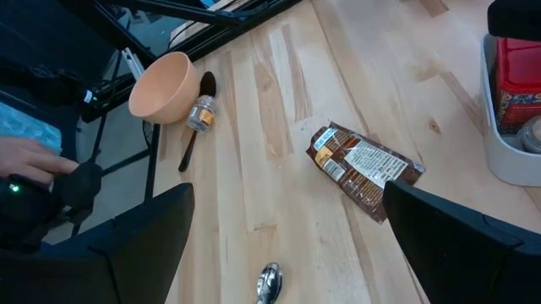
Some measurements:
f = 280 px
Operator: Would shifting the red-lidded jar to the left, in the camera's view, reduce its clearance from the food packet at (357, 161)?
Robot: yes
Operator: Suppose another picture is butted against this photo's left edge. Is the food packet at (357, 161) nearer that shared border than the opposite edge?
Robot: no
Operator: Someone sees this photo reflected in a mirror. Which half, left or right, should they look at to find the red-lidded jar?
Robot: left
